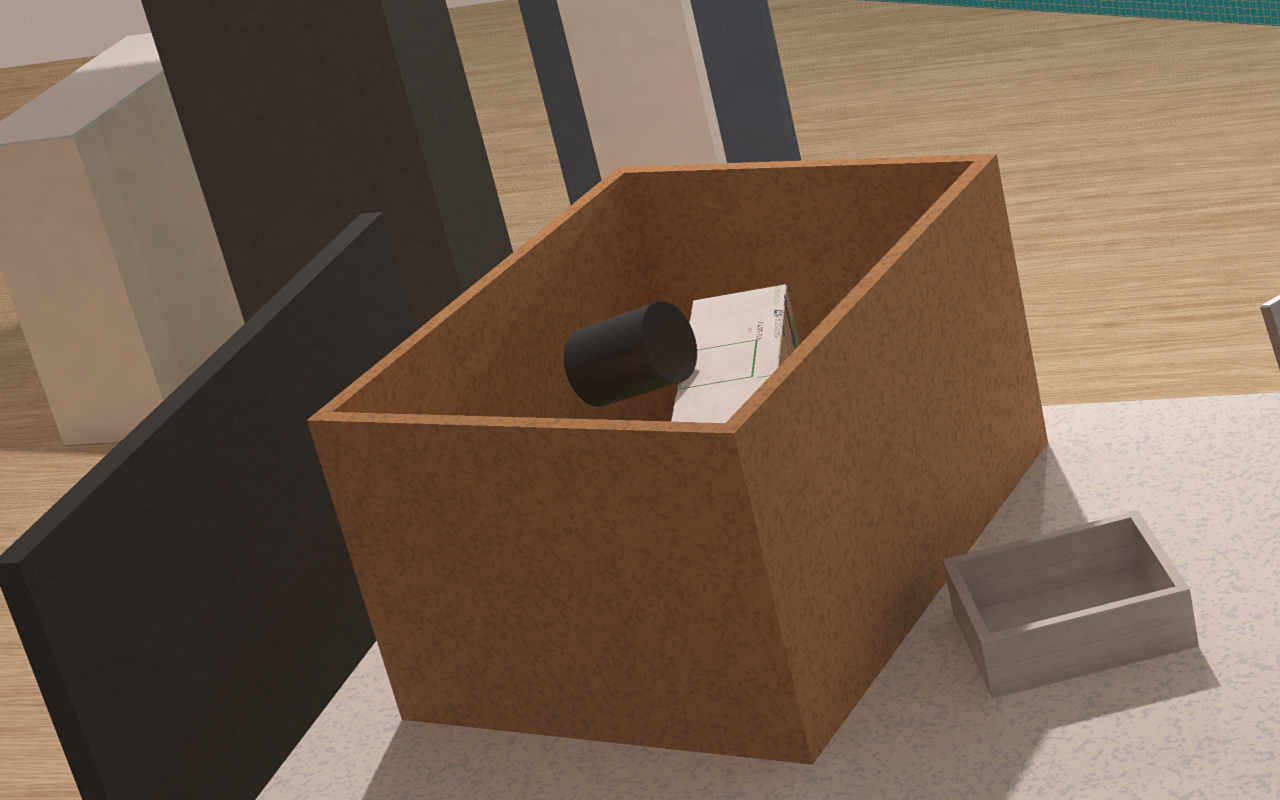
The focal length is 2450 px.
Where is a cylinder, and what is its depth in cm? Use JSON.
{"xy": [630, 354], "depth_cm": 153.5}
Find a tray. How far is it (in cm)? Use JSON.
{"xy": [1067, 588], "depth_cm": 154.2}
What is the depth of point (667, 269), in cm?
181.1
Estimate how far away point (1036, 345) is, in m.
3.833
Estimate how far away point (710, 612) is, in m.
1.416
